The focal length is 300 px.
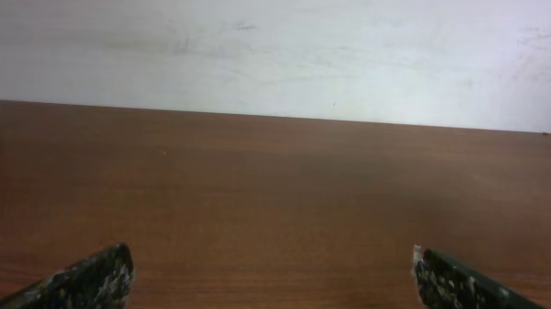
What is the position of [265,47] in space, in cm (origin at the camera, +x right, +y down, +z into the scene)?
(-1.8, -20.0, 56.0)

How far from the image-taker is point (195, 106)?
2.030 ft

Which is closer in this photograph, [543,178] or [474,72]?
[543,178]

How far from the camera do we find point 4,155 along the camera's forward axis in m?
0.44

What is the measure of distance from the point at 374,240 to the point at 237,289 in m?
0.16

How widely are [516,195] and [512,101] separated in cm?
28.5

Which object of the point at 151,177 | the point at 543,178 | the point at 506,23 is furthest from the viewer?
the point at 506,23

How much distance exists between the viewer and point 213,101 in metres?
0.61

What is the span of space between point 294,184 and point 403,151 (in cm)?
23.3

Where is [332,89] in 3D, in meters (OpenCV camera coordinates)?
(0.114, -0.130, 0.599)

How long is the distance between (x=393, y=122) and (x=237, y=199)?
16.15 inches

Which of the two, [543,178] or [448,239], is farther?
[543,178]

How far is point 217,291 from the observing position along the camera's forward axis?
271 millimetres

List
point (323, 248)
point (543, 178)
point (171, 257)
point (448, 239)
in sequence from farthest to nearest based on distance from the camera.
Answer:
point (543, 178)
point (448, 239)
point (323, 248)
point (171, 257)

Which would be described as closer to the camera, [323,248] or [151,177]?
[323,248]

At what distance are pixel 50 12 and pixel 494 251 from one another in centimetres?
76.9

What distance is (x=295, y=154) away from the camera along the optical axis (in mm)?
495

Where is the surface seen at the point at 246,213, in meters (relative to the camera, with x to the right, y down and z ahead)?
(-0.035, 0.072, 0.364)

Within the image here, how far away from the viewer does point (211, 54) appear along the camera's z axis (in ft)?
1.86

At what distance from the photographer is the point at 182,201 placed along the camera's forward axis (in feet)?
1.23

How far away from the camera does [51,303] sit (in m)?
0.06

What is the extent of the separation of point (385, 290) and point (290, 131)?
1.137 feet

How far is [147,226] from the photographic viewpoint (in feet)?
1.10
